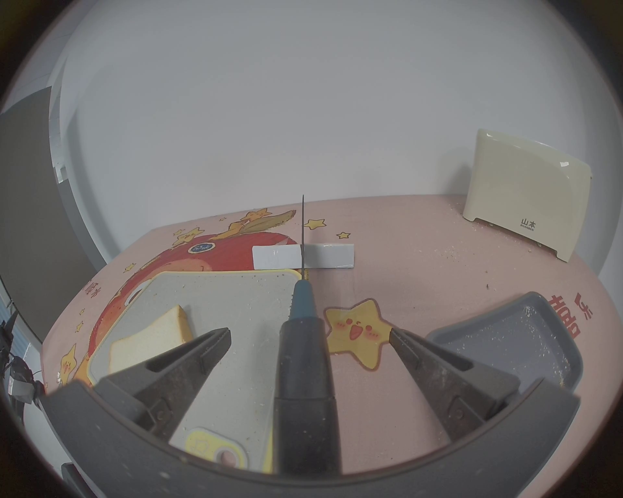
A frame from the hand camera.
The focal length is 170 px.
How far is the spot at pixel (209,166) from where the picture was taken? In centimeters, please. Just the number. 36.5
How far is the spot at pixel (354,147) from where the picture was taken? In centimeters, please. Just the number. 32.2
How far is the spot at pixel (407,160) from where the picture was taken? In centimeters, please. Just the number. 32.0
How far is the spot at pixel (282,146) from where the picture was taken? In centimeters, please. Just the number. 33.4
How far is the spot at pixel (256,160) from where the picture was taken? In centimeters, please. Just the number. 35.5
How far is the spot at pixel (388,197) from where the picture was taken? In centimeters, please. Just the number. 35.8
